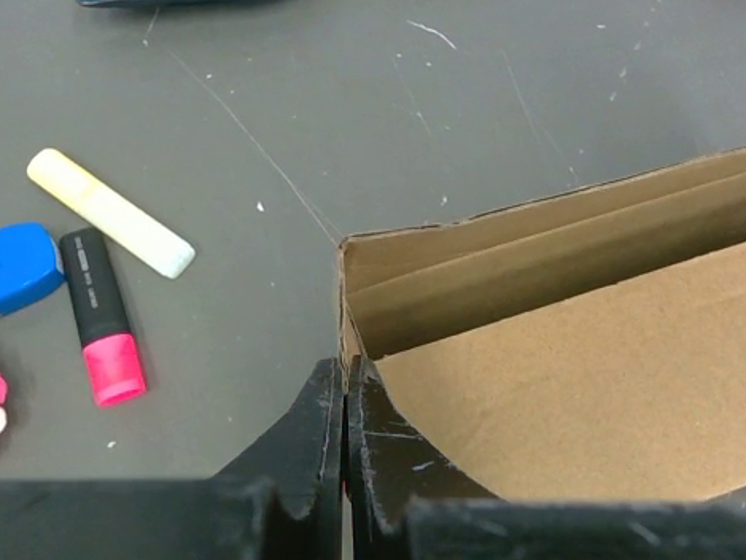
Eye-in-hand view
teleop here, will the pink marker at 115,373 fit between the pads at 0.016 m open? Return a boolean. False
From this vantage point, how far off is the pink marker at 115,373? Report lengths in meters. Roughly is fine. Estimated at 0.33 m.
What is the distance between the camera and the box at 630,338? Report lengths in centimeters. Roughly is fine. The depth is 17 cm.
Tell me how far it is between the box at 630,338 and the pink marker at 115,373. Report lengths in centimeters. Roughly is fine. The distance is about 25 cm.
